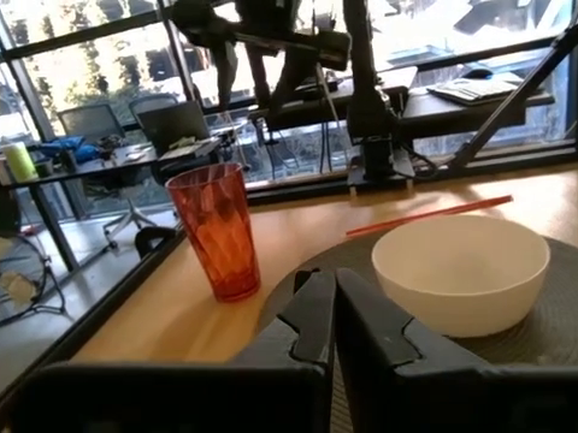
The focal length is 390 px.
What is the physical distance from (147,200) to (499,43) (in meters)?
2.903

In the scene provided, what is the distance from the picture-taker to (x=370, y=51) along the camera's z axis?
66.0 cm

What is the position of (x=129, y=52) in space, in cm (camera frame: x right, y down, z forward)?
(-124.5, -128.5, 307.4)

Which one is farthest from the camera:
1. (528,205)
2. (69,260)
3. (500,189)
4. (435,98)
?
(69,260)

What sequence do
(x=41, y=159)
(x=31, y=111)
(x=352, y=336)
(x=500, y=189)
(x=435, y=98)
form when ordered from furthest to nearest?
(x=31, y=111) → (x=41, y=159) → (x=435, y=98) → (x=500, y=189) → (x=352, y=336)

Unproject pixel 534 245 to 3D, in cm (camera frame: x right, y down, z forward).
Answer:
(22.9, 2.8, 35.4)

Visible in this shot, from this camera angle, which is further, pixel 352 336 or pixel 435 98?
pixel 435 98

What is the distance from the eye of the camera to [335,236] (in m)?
0.599

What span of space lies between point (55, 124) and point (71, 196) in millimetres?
621

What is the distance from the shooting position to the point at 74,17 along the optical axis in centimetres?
299.8

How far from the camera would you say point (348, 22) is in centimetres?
64.5

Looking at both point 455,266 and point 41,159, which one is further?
point 41,159

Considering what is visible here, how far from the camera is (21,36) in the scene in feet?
10.085

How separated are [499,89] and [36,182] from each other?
211.1 cm

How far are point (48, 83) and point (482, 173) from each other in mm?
3542

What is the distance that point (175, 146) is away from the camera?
2092 millimetres

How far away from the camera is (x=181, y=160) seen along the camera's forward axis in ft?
6.265

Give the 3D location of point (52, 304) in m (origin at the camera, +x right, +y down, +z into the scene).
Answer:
(-1.345, 0.505, 2.231)

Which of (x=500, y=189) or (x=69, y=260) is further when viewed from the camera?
(x=69, y=260)

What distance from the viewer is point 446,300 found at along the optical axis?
0.308m

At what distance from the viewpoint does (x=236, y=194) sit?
1.498ft

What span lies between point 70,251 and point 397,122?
98.49 inches

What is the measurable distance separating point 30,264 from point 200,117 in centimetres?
126.8
